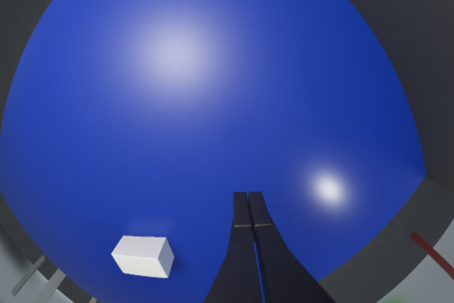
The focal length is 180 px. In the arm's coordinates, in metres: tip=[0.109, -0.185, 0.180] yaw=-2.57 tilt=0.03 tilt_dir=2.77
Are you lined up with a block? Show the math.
Block: pixel (144, 256)
Where the gripper would land: (237, 155)
Error right in the picture ≈ -0.139 m
Error up in the picture ≈ -0.137 m
Picture right, in the arm's axes = (cos(yaw), sin(yaw)) = (cos(-2.57), sin(-2.57)) = (-0.841, -0.541)
Picture up, in the arm's axes = (-sin(yaw), cos(yaw)) = (0.541, -0.841)
Move = error right * picture right + error up * picture up = -0.139 * (-0.841, -0.541) + (-0.137) * (0.541, -0.841) = (0.043, 0.190) m
Goal = tip + move = (0.109, -0.185) + (0.043, 0.190) = (0.152, 0.005) m
Length of the move = sqrt(0.043^2 + 0.190^2) = 0.195 m
Lined up (within 0.02 m)? 0.195 >= 0.02, so no
